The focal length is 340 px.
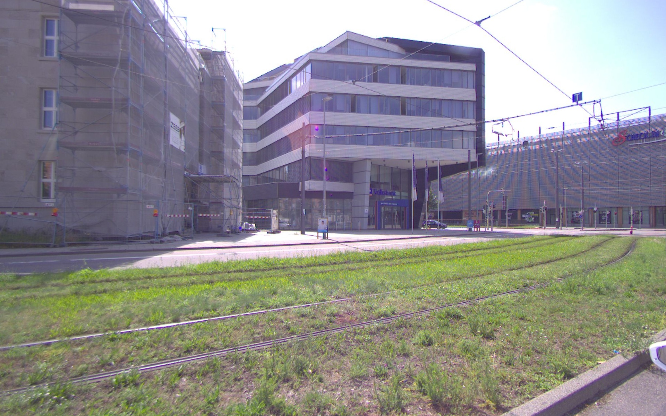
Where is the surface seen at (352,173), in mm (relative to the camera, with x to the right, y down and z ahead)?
(2123, -4466, 42969)

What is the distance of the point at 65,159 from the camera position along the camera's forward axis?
1604 cm

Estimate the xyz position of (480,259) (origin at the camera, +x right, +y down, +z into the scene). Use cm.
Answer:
(477, 153, 1121)

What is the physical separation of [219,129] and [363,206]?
750 inches

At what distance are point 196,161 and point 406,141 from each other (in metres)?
25.6

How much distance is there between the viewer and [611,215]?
260 feet

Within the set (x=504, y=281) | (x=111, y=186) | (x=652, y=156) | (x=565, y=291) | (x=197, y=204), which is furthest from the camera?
(x=652, y=156)

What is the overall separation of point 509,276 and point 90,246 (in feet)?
49.4

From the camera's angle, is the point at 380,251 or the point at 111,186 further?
the point at 111,186

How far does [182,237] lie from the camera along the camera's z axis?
18656 millimetres

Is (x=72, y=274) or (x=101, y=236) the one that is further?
(x=101, y=236)

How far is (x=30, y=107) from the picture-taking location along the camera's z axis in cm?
1694

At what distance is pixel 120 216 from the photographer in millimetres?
18125

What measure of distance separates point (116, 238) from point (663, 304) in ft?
61.7

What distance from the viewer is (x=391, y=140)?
41.8m

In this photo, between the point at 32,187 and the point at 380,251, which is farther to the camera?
the point at 32,187

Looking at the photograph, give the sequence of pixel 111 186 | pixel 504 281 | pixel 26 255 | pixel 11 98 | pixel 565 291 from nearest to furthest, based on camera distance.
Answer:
pixel 565 291
pixel 504 281
pixel 26 255
pixel 111 186
pixel 11 98

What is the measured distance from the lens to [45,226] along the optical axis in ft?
55.4

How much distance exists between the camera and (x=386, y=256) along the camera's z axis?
41.8 ft

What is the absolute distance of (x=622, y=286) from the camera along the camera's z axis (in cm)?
705

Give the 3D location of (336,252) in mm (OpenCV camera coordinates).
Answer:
(54, 1452, 12281)

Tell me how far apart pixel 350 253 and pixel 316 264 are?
284 cm

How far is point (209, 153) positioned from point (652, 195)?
297ft
